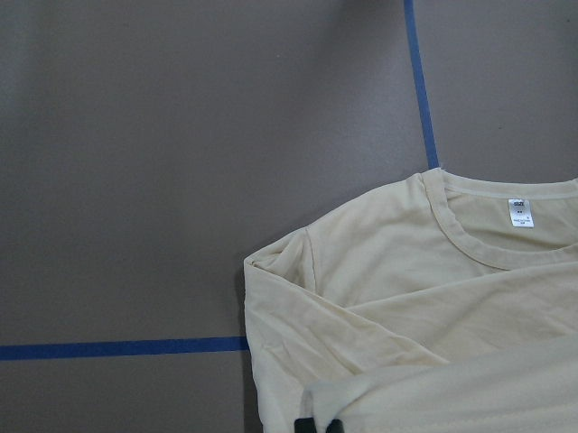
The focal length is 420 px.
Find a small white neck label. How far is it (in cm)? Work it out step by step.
Location: (520, 212)
Edge pixels: (518, 198), (523, 227)
Span in pixels = sqrt((523 - 518)^2 + (227 - 198)^2) = 29 px
True span: about 2.6 cm
Distance = focal length * true span / span in pixels = 420 * 2.6 / 29 = 37.7 cm
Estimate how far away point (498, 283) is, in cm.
34.7
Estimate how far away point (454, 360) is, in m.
0.325
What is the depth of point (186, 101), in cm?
36.9
